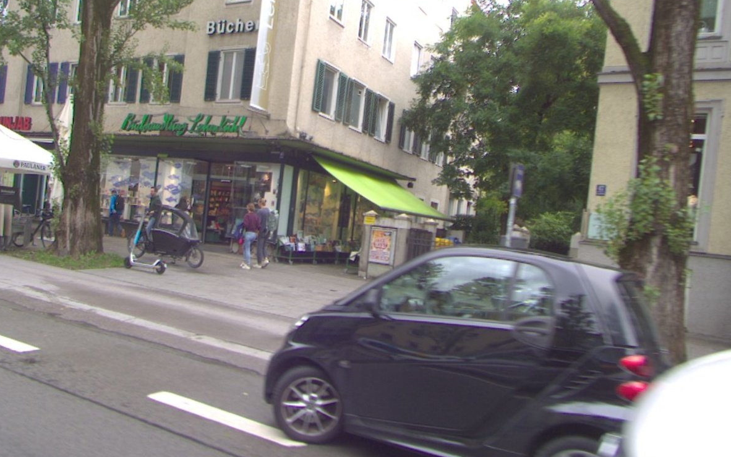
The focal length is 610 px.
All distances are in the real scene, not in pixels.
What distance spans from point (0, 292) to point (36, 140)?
1645cm

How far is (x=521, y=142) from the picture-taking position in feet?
74.1

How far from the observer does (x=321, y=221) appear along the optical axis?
21.1 m

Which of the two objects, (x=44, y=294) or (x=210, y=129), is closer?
(x=44, y=294)

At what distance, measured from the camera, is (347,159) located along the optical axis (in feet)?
66.8

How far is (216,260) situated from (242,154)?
3711 millimetres

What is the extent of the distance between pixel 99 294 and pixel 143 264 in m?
3.29

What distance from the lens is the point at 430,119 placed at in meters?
24.5

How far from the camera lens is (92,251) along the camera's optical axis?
43.8ft

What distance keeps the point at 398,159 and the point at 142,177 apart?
10723mm

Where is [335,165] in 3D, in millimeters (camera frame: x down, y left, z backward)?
(-1977, 1003, -19934)

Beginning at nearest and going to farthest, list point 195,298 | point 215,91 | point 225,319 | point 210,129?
point 225,319, point 195,298, point 210,129, point 215,91

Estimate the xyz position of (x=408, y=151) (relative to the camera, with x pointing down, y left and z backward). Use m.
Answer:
(-3.30, -1.85, -27.41)

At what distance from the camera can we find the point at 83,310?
8113mm

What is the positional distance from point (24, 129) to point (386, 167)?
1450 centimetres

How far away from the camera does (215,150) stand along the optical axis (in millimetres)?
19755

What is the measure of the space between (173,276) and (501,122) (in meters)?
13.7

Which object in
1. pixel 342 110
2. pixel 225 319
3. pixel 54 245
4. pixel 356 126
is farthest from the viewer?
pixel 356 126

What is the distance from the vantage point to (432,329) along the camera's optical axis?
3.96 meters

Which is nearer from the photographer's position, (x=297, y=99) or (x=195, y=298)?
(x=195, y=298)

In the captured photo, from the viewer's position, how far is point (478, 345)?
151 inches

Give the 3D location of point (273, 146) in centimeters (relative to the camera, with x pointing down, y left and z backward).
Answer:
(-244, 287, -1875)

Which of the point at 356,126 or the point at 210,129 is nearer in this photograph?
the point at 210,129
